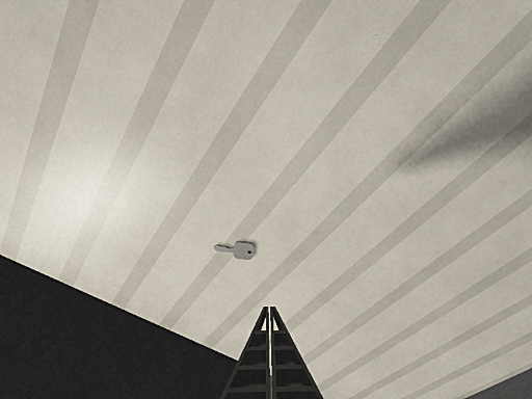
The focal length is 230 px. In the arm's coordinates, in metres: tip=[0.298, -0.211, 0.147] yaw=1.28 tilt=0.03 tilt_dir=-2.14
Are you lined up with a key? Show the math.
Key: pixel (238, 249)
Where the gripper would land: (270, 217)
Offset right in the picture ≈ -0.031 m
Offset up in the picture ≈ -0.034 m
Picture right, in the arm's axes = (cos(yaw), sin(yaw)) = (cos(1.28), sin(1.28)) = (0.287, 0.958)
Picture up, in the arm's axes = (-sin(yaw), cos(yaw)) = (-0.958, 0.287)
Move = offset right × picture right + offset up × picture up = -0.031 × (0.287, 0.958) + (-0.034) × (-0.958, 0.287) = (0.024, -0.039) m
New position = tip + move = (0.298, -0.211) + (0.024, -0.039) = (0.322, -0.250) m
Length of the move = √(0.024² + (-0.039)²) = 0.046 m
Lined up (within 0.02 m)? 0.046 ≥ 0.02, so no
